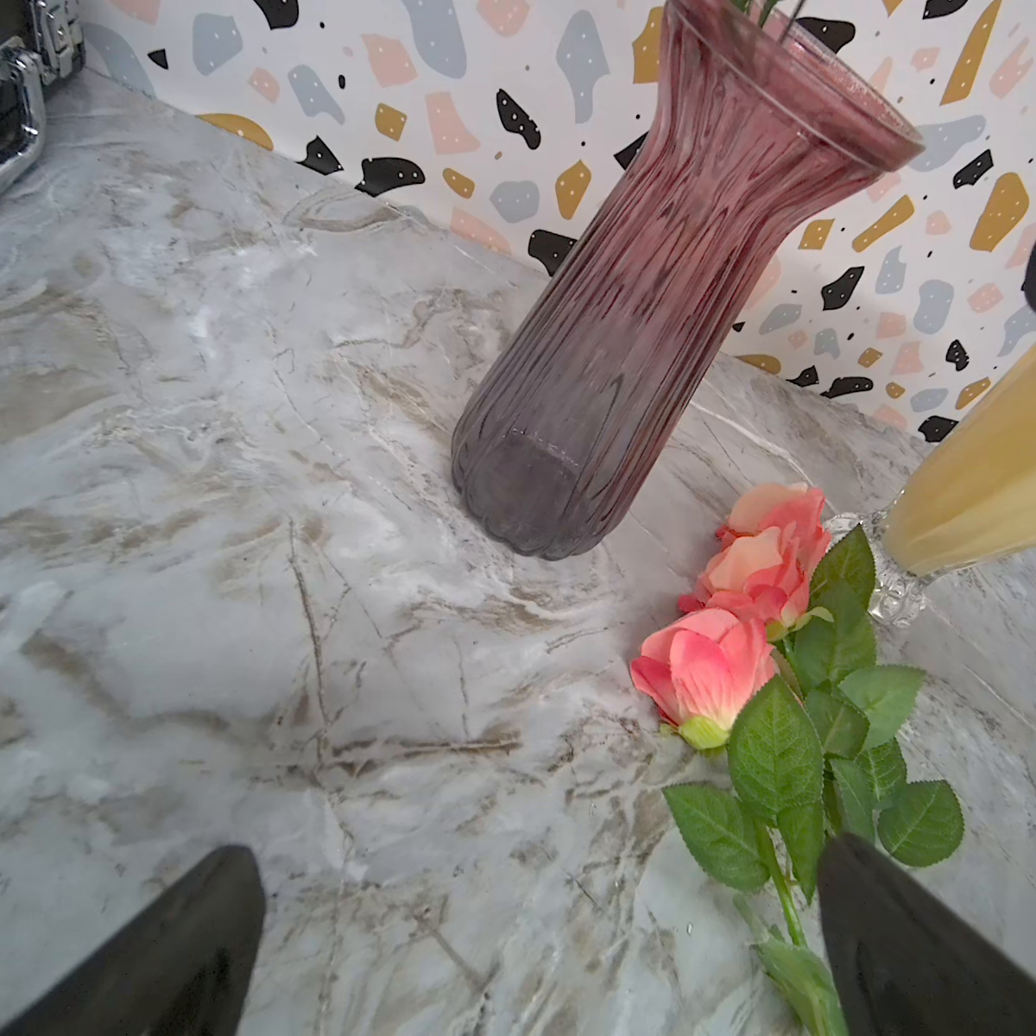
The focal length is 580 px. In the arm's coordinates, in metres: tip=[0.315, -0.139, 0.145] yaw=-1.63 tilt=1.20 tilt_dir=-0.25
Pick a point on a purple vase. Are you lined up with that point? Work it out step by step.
Purple vase: pixel (774, 131)
Where the gripper would land if it went straight down: (358, 957)
Error right in the image ≈ 0.044 m
Error up in the image ≈ 0.172 m
Image right, in the arm's axes = (cos(yaw), sin(yaw)) = (cos(-1.63), sin(-1.63)) = (-0.059, -0.998)
Image up, in the arm's axes = (-sin(yaw), cos(yaw)) = (0.998, -0.059)
Move = error right × image right + error up × image up = 0.044 × (-0.059, -0.998) + 0.172 × (0.998, -0.059) = (0.169, -0.054) m
New position = tip + move = (0.315, -0.139) + (0.169, -0.054) = (0.484, -0.193) m
Distance to move = √(0.169² + (-0.054)²) = 0.177 m
Lined up (within 0.02 m)? 0.177 ≥ 0.02, so no
